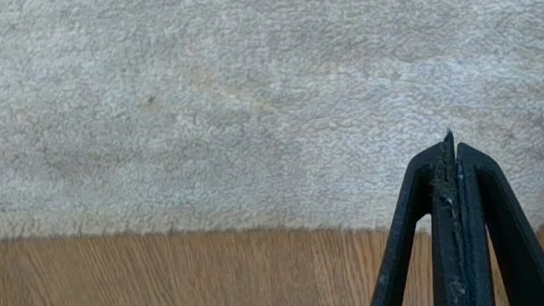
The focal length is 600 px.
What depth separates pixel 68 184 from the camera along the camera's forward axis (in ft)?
1.734

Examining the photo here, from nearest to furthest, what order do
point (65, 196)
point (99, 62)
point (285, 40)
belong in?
point (285, 40), point (99, 62), point (65, 196)

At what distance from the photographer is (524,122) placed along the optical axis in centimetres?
41.0

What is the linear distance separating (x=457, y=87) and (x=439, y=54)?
0.089 feet

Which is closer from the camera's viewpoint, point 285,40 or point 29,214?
point 285,40

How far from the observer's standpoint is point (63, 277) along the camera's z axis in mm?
576

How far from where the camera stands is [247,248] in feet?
1.703

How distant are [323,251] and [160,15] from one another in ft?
0.729

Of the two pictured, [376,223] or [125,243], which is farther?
[125,243]

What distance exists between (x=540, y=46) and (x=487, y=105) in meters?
0.055

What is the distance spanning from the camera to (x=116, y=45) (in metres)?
0.476

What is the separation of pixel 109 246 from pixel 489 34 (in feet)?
1.192

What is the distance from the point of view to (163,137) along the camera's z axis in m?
0.493

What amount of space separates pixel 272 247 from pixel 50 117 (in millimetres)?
200

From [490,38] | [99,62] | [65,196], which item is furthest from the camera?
[65,196]

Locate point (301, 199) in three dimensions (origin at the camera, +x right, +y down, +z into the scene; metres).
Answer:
(0.025, 0.038, 0.479)

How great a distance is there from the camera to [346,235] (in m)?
0.495

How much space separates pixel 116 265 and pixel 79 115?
0.454 feet

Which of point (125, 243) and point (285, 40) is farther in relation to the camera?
point (125, 243)

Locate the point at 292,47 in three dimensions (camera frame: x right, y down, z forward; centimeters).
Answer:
(1.7, -7.5, 44.5)

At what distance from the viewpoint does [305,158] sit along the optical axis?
468 mm

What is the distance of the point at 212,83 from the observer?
0.468m

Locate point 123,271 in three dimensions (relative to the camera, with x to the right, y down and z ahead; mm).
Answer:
(-127, 106, 557)
